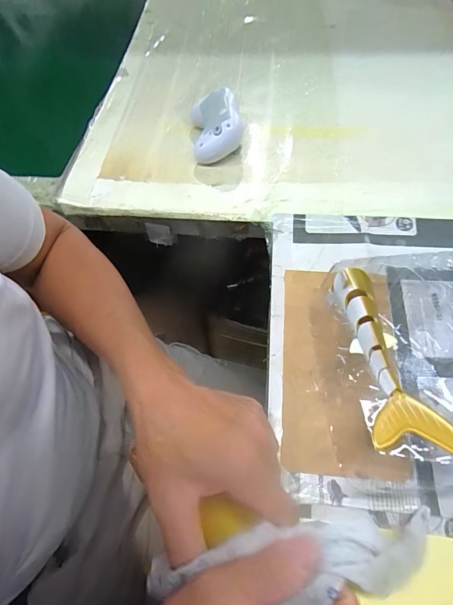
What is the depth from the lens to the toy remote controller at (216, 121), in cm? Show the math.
Edges: (216, 89), (216, 162)
Real span across the line of sight ≈ 10.1 cm
Span in pixels = 162 - 89 = 73 px
Focal length ≈ 350 px
Depth = focal length × real span / span in pixels = 350 × 10.1 / 73 = 48.4 cm
